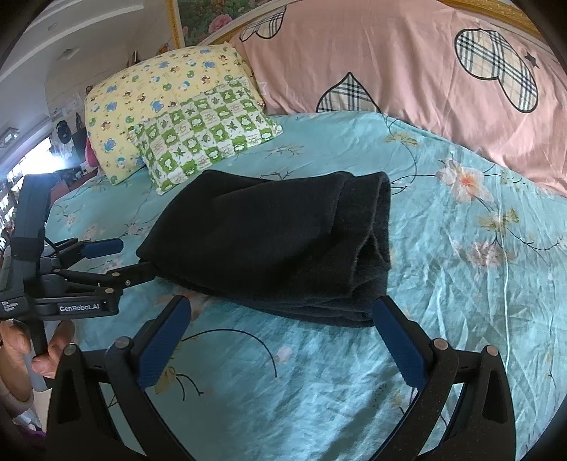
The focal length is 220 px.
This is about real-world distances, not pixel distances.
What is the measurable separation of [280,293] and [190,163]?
429mm

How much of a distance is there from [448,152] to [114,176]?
788 mm

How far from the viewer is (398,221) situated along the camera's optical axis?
23.8cm

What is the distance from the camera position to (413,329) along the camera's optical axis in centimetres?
7.0

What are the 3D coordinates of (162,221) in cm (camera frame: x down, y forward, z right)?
(-1.4, 22.2, -13.4)

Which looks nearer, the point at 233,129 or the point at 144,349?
the point at 144,349

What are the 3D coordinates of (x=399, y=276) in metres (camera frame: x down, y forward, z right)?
(0.041, 0.183, 0.113)

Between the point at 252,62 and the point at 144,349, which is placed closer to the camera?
the point at 144,349

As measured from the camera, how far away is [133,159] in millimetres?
469

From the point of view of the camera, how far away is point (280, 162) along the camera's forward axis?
1.328 feet

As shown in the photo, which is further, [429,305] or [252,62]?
[252,62]

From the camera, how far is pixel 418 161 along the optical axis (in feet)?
1.027

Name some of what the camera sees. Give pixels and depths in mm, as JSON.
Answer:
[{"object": "bed sheet", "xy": [461, 283], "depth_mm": 154}]

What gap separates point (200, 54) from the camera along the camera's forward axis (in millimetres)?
477

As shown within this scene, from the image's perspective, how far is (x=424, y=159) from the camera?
1.017 ft

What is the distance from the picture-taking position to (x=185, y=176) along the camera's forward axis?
0.467 meters

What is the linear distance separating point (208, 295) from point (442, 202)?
1.062 feet

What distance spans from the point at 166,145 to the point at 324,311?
1.595 feet
